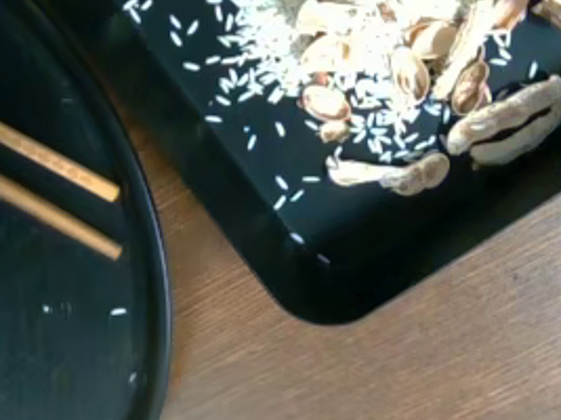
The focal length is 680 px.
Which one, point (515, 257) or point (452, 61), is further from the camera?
point (515, 257)

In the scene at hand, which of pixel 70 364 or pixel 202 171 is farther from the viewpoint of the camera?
pixel 70 364

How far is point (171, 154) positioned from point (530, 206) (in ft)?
0.457

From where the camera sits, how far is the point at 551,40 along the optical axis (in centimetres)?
25.9

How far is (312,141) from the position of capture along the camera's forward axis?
28.3 centimetres

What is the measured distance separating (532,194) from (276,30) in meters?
0.117

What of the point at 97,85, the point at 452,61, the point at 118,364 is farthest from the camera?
the point at 118,364

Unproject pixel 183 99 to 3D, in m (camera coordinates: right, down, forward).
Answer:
(-0.041, -0.046, 0.285)

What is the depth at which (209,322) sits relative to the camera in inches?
12.37

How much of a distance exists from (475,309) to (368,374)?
56 mm

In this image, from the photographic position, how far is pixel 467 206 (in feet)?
0.903

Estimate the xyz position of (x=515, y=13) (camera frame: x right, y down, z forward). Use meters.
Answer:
(0.089, -0.074, 0.256)

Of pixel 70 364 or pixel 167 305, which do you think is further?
pixel 70 364

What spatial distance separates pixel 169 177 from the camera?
0.976 ft

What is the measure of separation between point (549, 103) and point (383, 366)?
0.133 metres

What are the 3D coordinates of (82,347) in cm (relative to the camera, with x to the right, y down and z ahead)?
(-9.3, 6.5, 32.2)

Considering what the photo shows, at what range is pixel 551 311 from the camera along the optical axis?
0.957 feet

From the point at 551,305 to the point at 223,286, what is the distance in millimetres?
142

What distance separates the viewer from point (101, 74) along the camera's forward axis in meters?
0.285

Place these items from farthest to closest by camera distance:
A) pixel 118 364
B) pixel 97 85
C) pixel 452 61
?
pixel 118 364
pixel 97 85
pixel 452 61

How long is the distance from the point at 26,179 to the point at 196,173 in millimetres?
84

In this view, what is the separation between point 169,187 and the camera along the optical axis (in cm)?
29.9

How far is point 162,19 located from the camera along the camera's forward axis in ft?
0.911
